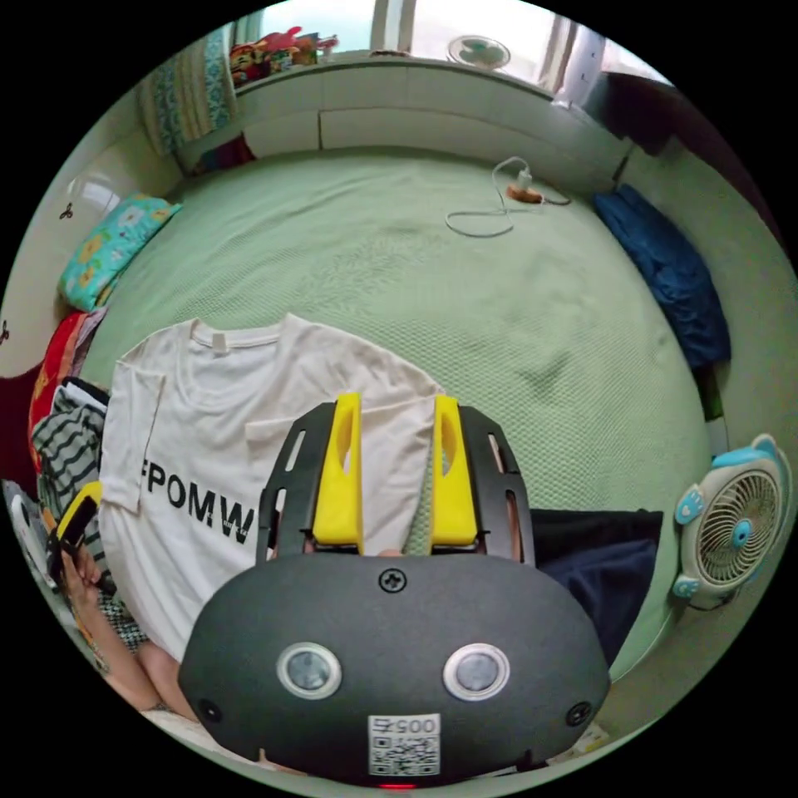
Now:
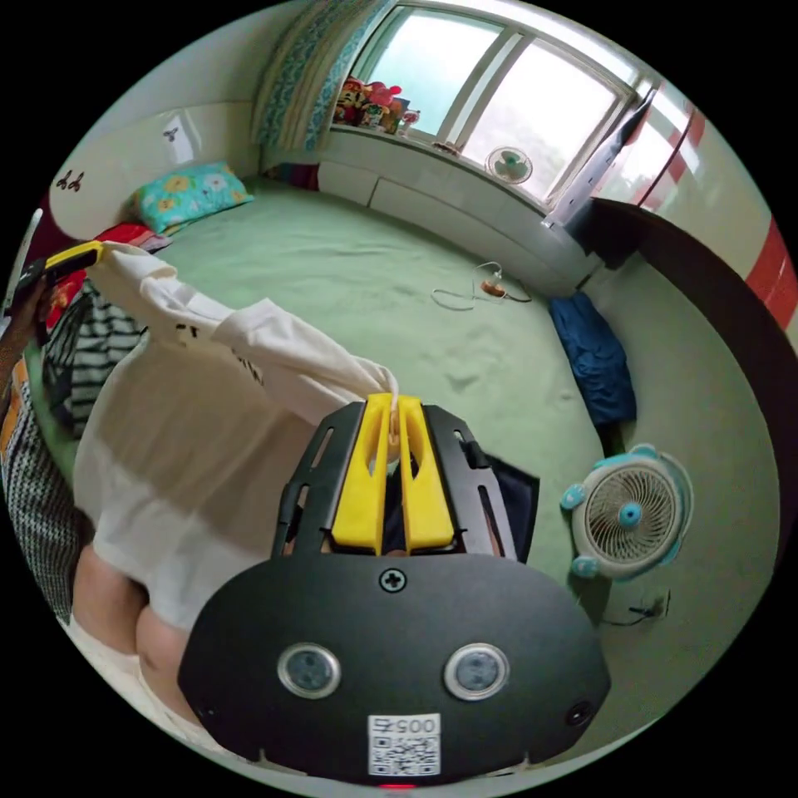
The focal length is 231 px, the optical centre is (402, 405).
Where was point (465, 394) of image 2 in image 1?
[557, 395]
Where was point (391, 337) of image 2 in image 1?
[406, 326]
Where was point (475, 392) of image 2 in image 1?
[571, 384]
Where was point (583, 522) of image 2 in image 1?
[695, 539]
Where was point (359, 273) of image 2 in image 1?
[325, 229]
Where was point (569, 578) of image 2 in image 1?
[668, 597]
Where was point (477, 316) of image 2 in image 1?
[524, 238]
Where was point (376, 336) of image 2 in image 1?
[377, 334]
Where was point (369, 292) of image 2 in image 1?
[347, 253]
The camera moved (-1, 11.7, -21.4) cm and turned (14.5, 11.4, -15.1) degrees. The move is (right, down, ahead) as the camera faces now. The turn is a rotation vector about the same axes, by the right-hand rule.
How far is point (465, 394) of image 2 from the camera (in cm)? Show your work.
Match in image 1: (557, 395)
Lens distortion: too large to triangulate
Depth by eye ~ 46.9 cm
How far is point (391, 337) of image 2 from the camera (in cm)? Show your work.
Match in image 1: (406, 326)
Lens distortion: small
With the camera's turn undone = (406, 326) rotated by (-14.5, -11.4, 15.1) degrees = (373, 384)
Shift in y = 384 - 337 = 47 px
Pixels from centre = 384 - 405 = -21 px
Depth = (focal length * move down - pixels from centre * move ahead) / shift = (231 * 11.7 - (-21) * (-21.4)) / 47 = (2702.7 - 449.4) / 47 = 2253.3 / 47 = 47.9 cm
